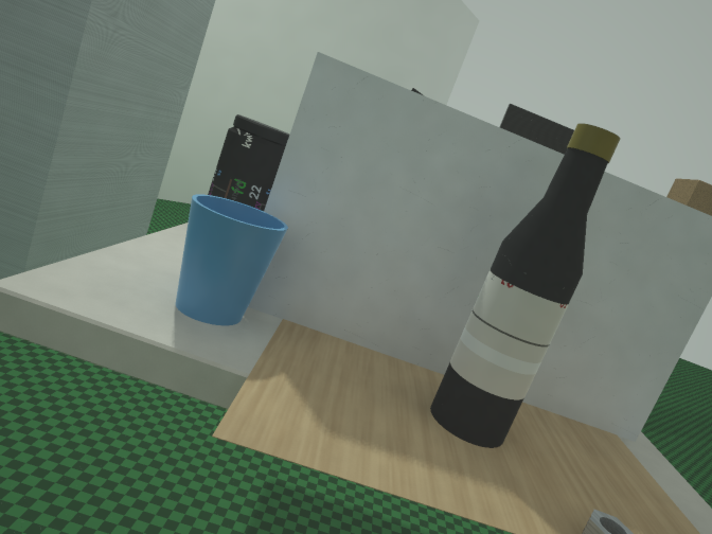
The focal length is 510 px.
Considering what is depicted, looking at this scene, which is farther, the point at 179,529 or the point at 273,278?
the point at 179,529

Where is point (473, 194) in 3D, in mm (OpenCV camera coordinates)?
(100, -62, 429)

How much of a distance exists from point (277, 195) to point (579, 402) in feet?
1.10

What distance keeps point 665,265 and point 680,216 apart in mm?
44

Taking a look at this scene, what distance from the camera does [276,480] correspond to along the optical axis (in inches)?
48.82

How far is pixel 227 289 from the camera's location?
38.9 cm

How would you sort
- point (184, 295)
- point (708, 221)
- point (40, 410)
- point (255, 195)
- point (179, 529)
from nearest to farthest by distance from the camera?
1. point (184, 295)
2. point (708, 221)
3. point (255, 195)
4. point (179, 529)
5. point (40, 410)

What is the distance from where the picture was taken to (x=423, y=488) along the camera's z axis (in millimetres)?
286

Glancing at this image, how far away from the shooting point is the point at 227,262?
37.9cm

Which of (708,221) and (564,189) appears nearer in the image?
(564,189)

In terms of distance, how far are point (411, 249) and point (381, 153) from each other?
0.09m

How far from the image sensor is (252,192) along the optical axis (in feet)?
2.01

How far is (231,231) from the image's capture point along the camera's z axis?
370 millimetres

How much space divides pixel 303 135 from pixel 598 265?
10.95 inches

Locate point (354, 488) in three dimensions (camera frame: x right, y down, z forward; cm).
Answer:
(-0.3, 56.2, 130.5)

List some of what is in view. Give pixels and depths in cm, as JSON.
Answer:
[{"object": "cup", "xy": [225, 259], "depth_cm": 37.8}, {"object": "bottle", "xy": [523, 300], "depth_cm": 33.4}]

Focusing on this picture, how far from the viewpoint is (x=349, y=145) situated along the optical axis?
42.4 centimetres

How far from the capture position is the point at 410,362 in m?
0.46
